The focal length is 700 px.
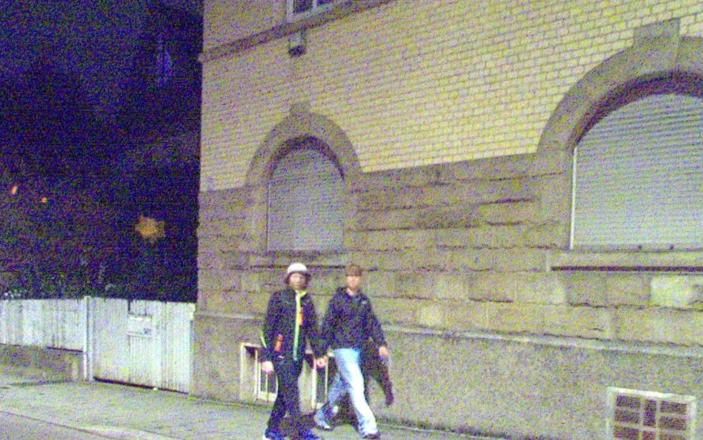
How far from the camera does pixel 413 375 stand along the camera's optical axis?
302 inches

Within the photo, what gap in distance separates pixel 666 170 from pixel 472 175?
194 cm

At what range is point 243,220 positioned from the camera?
10.1m

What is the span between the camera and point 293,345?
270 inches

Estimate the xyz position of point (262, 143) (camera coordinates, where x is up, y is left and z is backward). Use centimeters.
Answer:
(101, 122, -991)

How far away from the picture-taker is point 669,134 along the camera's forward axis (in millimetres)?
6213

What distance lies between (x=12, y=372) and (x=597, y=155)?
13.3 metres

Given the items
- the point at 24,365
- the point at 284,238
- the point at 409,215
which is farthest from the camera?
the point at 24,365

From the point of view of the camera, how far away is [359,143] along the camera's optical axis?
28.3 feet

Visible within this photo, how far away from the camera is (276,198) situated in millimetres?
9958

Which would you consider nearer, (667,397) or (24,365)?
(667,397)

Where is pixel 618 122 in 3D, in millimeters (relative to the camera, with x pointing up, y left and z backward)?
(890, -2521, -6619)

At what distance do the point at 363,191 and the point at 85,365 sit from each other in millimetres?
7441

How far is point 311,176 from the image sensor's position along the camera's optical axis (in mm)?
9469

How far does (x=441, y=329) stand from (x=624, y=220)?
220 centimetres

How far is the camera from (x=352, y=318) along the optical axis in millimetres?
7402

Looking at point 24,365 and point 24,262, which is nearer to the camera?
point 24,365

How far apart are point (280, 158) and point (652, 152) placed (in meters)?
5.13

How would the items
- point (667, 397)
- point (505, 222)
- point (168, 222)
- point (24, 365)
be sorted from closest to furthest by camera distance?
1. point (667, 397)
2. point (505, 222)
3. point (24, 365)
4. point (168, 222)

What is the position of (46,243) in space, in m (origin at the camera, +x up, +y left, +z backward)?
(-0.57, 7.18, -16.92)

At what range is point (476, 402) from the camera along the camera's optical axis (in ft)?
23.1

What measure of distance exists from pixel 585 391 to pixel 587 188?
6.20 ft

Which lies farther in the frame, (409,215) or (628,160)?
(409,215)
